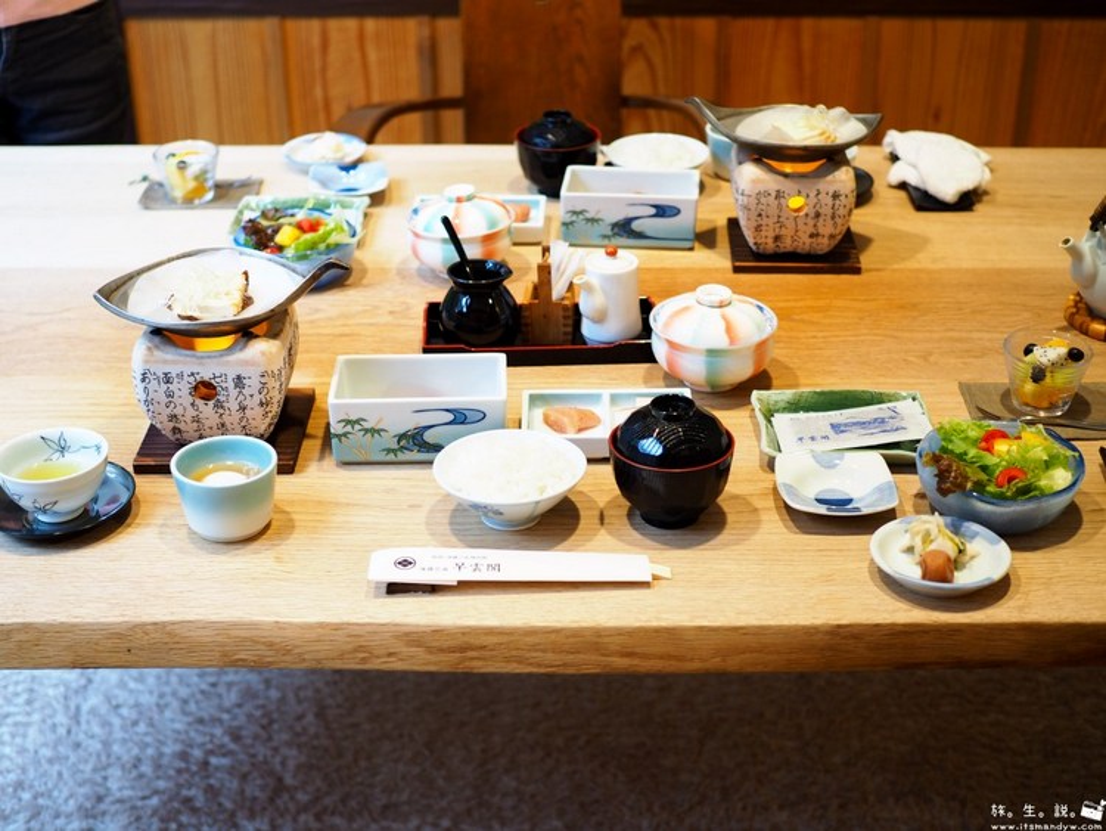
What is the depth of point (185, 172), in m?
2.258
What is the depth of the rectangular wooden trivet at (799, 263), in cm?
204.3
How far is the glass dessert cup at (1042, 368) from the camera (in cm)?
159.5
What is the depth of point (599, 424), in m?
1.572
